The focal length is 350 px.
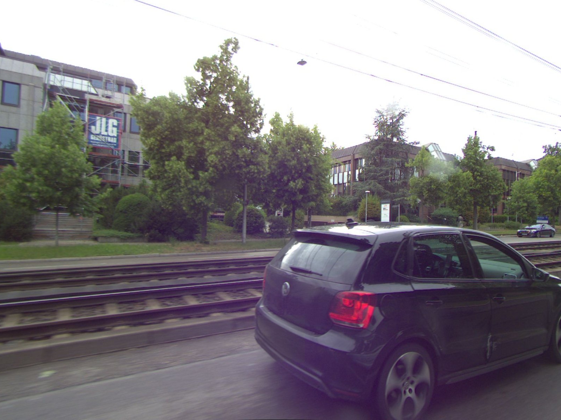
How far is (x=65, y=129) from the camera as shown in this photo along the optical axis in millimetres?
17053

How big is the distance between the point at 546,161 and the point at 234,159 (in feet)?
157

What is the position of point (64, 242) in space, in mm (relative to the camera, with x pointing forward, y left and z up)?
(20043, 12595, -1807)

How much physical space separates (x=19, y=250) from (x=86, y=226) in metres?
10.1

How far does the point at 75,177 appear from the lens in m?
16.7

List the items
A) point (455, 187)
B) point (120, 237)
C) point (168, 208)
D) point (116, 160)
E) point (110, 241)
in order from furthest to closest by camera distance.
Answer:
point (455, 187) > point (116, 160) > point (168, 208) > point (120, 237) > point (110, 241)

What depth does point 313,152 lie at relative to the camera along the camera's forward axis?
22.2 metres

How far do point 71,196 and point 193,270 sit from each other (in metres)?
11.5

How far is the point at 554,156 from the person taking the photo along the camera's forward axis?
53424mm

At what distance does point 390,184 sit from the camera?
140 feet

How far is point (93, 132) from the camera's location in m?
27.0

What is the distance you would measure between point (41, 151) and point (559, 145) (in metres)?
67.9

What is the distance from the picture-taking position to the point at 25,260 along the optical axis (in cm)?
1407

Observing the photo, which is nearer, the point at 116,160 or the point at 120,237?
the point at 120,237

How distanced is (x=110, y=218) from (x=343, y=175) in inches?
1475

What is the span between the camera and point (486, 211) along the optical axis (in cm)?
5324

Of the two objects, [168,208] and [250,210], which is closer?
[168,208]

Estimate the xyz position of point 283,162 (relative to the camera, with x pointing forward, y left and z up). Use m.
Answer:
(22.44, -0.17, 2.98)

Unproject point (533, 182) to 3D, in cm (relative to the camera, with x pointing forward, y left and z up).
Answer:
(4697, -3423, 354)

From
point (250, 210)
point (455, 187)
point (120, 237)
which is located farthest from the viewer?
point (455, 187)

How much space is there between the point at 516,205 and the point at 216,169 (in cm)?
4024

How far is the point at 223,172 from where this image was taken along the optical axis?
21.3 meters

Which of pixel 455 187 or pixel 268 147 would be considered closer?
pixel 268 147
